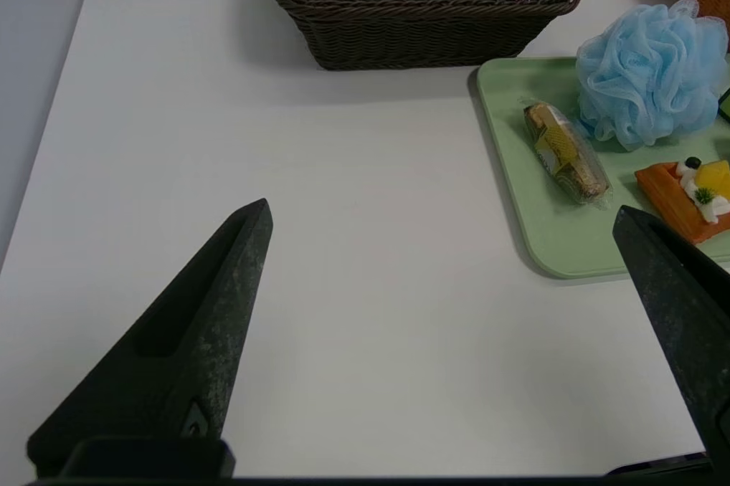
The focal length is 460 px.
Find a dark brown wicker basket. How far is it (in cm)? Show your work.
Pixel: (415, 34)
Opposite edges: (293, 20), (551, 20)
Size in pixels = 551 − 293 = 258 px
True size ≈ 25.0 cm
Depth = focal length × true size / size in pixels = 460 × 25.0 / 258 = 44.6 cm
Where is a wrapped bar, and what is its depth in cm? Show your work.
Pixel: (566, 152)
Opposite edges: (544, 165), (584, 140)
Size in pixels = √((584 − 544)² + (165 − 140)²) = 47 px
True size ≈ 4.3 cm
Depth = focal length × true size / size in pixels = 460 × 4.3 / 47 = 42.1 cm
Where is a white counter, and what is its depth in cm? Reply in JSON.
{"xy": [408, 356], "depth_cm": 35.4}
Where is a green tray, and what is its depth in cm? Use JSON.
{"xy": [580, 259], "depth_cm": 40.8}
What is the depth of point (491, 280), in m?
0.392
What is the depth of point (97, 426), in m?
0.063
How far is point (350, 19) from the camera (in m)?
0.412
